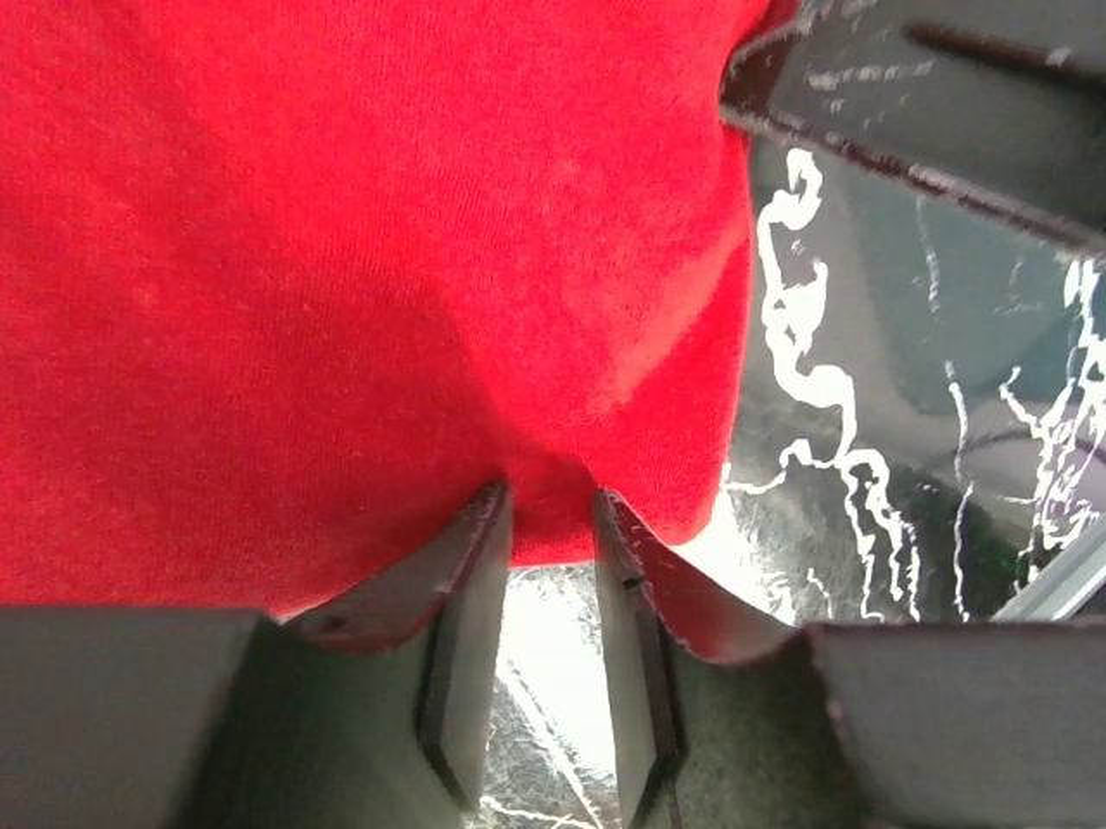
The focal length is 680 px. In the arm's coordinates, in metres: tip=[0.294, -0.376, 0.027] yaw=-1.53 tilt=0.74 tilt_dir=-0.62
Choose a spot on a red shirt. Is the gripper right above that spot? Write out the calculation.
Red shirt: pixel (351, 263)
Where the gripper would land: (534, 498)
Offset right in the image ≈ -0.038 m
Offset up in the image ≈ 0.054 m
Image right, in the arm's axes = (cos(yaw), sin(yaw)) = (cos(-1.53), sin(-1.53)) = (0.041, -0.999)
Image up, in the arm's axes = (-sin(yaw), cos(yaw)) = (0.999, 0.041)
Move = offset right × image right + offset up × image up = -0.038 × (0.041, -0.999) + 0.054 × (0.999, 0.041) = (0.052, 0.040) m
Target = tip + move = (0.294, -0.376) + (0.052, 0.040) = (0.346, -0.336) m
Distance to move = √(0.052² + 0.040²) = 0.066 m
Lined up (within 0.02 m)? 0.066 ≥ 0.02, so no
